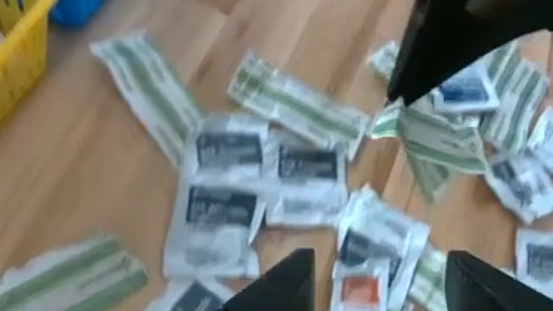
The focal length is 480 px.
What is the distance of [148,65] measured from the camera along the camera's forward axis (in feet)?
0.928

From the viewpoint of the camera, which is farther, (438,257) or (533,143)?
(533,143)

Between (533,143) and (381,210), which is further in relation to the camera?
(533,143)

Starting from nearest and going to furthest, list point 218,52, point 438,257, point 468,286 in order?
1. point 468,286
2. point 438,257
3. point 218,52

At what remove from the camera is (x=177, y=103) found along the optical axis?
0.915 ft

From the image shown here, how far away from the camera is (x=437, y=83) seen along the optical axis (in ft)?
0.692

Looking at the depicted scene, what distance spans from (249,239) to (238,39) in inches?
5.04

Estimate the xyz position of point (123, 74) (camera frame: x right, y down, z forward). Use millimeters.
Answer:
(-82, -43, 275)

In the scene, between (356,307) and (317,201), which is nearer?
(356,307)

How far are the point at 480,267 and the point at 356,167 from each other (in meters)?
0.200

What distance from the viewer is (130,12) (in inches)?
11.80

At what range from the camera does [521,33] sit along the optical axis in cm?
18.6

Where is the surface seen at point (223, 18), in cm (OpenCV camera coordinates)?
(-3.2, -8.5, 31.2)

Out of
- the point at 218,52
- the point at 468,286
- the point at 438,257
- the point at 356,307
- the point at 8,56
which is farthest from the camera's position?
the point at 218,52

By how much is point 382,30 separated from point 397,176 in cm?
11.0

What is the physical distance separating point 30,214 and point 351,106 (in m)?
0.186

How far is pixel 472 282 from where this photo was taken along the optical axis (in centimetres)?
8.3

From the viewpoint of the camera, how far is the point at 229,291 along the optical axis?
0.243m

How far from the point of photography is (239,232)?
0.254 metres

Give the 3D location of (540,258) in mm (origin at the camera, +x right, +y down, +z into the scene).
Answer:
(170, 66, 284)

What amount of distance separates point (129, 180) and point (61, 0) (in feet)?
0.309

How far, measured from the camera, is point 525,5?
0.585 ft

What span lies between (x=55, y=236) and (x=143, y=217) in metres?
0.040
